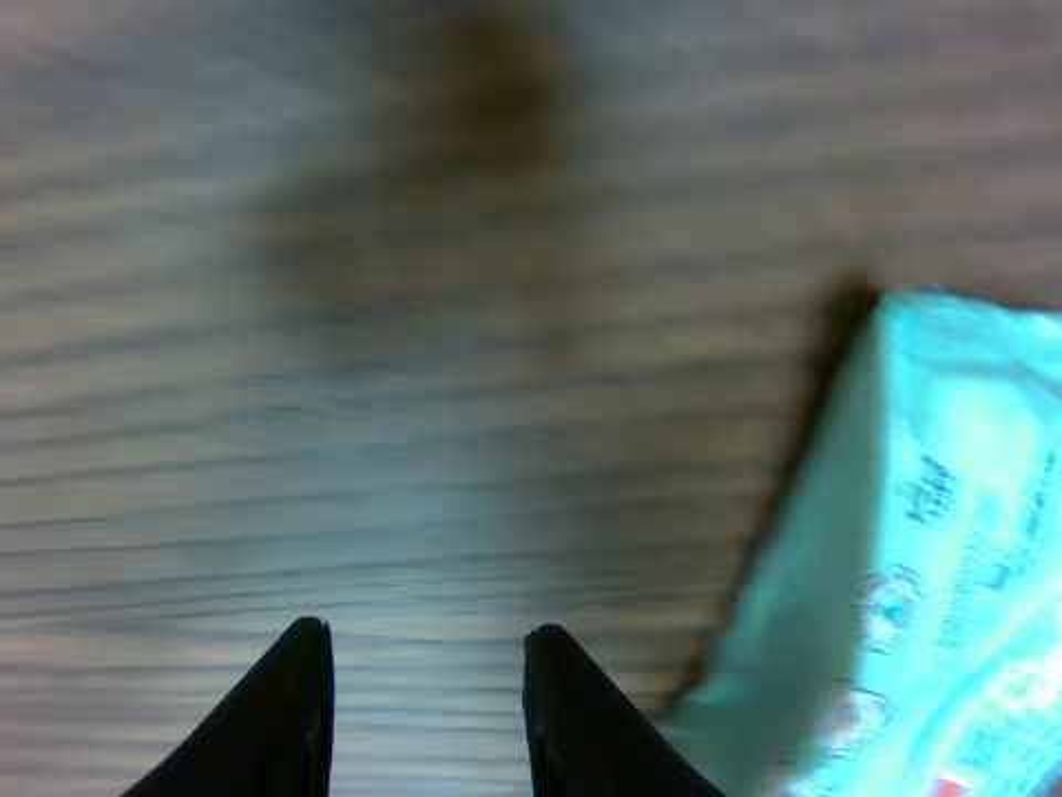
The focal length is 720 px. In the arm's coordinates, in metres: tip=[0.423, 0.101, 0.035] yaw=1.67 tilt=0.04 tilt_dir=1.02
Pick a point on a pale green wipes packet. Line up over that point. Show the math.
Pale green wipes packet: at (936, 649)
Where the gripper would land: (430, 496)
Gap right in the image ≈ 0.076 m
Gap up in the image ≈ -0.008 m
Image right, in the arm's axes = (cos(yaw), sin(yaw)) = (cos(1.67), sin(1.67)) = (-0.099, 0.995)
Image up, in the arm's axes = (-sin(yaw), cos(yaw)) = (-0.995, -0.099)
Move = gap right × image right + gap up × image up = 0.076 × (-0.099, 0.995) + (-0.008) × (-0.995, -0.099) = (0.000, 0.076) m
New position = tip + move = (0.423, 0.101) + (0.000, 0.076) = (0.423, 0.177) m
Distance to move = √(0.000² + 0.076²) = 0.076 m
Lined up to begin with (within 0.02 m)? 0.076 ≥ 0.02, so no
